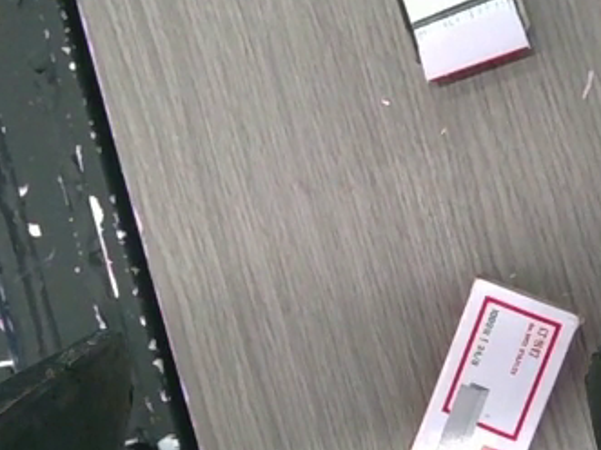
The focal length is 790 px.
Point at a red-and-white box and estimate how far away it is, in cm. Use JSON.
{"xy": [512, 342], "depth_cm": 26.2}
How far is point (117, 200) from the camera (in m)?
0.309
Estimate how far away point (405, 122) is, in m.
0.282
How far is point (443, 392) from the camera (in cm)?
26.8
